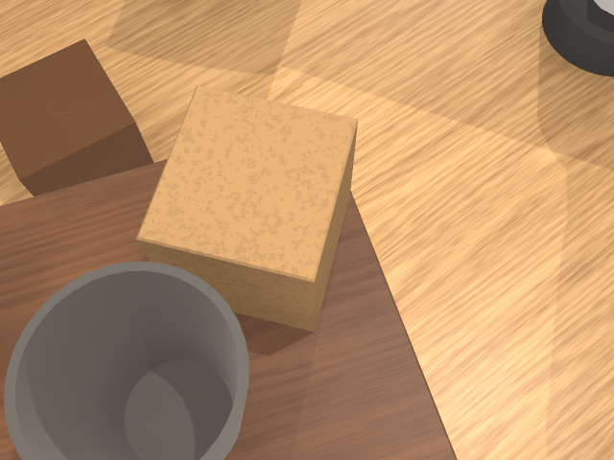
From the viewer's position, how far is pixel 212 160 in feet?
0.75

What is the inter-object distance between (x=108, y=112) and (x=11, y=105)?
0.05 meters

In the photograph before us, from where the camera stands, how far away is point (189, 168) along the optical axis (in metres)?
0.23

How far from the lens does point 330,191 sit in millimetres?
224

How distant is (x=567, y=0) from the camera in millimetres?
380

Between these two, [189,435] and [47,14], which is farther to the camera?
[47,14]

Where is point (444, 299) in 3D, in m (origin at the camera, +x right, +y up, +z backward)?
(0.072, -0.036, -0.344)

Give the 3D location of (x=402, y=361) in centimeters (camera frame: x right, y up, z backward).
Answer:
(3.8, -5.3, -26.3)

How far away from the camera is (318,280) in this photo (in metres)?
0.23

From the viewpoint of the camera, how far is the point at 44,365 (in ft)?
0.65

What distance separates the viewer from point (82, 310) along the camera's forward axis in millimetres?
203

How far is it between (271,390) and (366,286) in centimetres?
5.9

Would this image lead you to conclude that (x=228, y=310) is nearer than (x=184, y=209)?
Yes

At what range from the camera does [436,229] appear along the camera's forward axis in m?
0.36

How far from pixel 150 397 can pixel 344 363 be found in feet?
0.25

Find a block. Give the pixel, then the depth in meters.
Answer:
[66, 123], 0.319 meters

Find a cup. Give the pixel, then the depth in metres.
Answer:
[129, 370], 0.247 metres

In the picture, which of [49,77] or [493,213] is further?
[493,213]

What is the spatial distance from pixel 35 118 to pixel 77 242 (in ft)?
0.25
